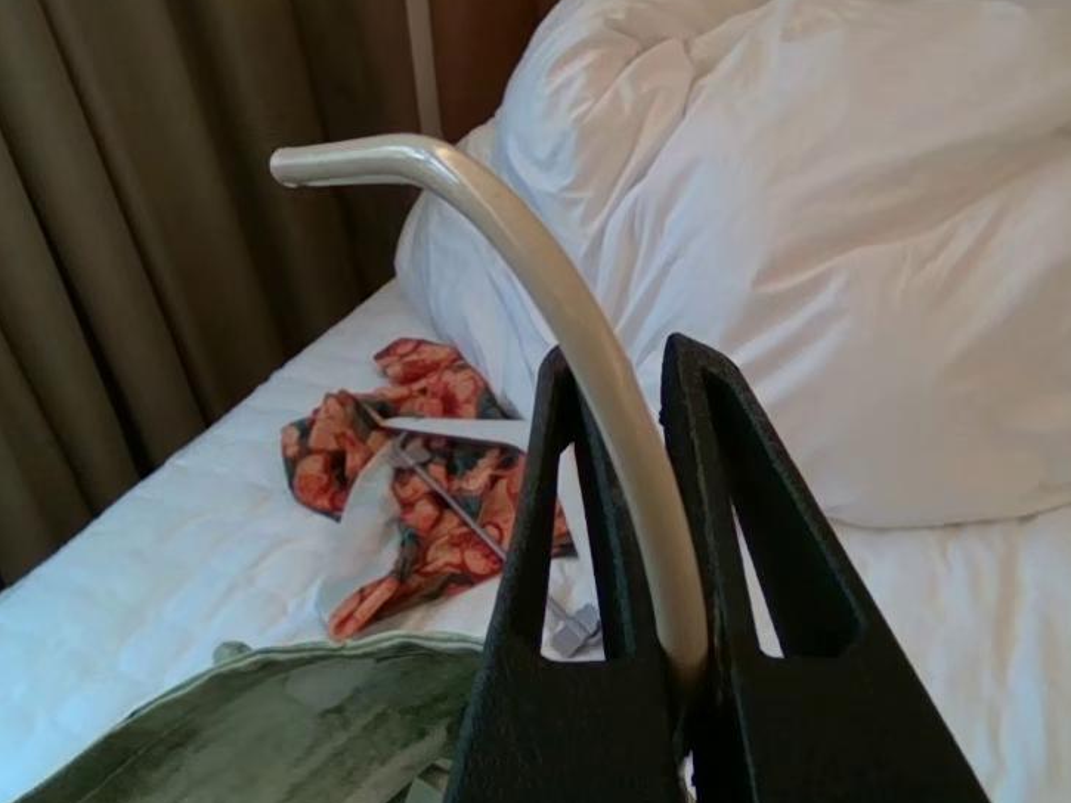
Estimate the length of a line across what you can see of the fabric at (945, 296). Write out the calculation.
Real size ≈ 54.5 cm
Opposite edges: (932, 524), (964, 1)
Apparent size = √((964 - 932)² + (524 - 1)²) = 524 px
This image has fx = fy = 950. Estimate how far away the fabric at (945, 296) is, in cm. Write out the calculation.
Distance from the camera = focal length · real size / apparent size = 950 · 54.5 / 524 = 98.8 cm
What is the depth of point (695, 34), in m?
1.10
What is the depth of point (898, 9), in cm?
100.3
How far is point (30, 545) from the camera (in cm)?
161.3
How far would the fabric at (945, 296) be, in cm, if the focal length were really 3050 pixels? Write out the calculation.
Distance from the camera = focal length · real size / apparent size = 3050 · 54.5 / 524 = 317.2 cm
